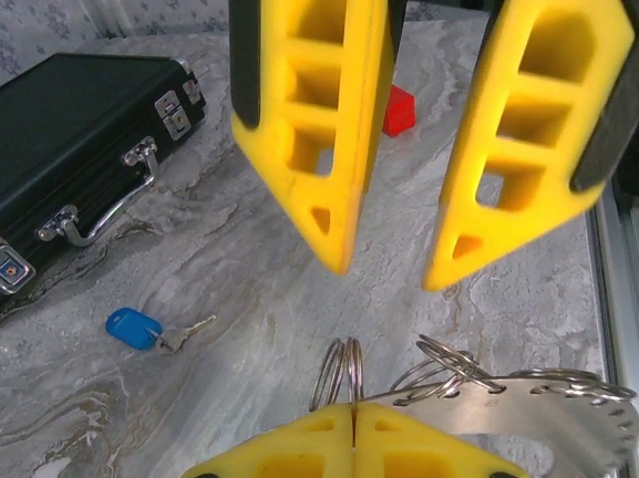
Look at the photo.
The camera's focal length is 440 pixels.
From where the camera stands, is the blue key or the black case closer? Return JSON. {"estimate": "blue key"}
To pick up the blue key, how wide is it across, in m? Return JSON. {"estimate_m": 0.023}
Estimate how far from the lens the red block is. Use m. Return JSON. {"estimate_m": 0.390}
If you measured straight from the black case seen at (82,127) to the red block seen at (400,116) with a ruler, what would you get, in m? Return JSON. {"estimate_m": 0.270}
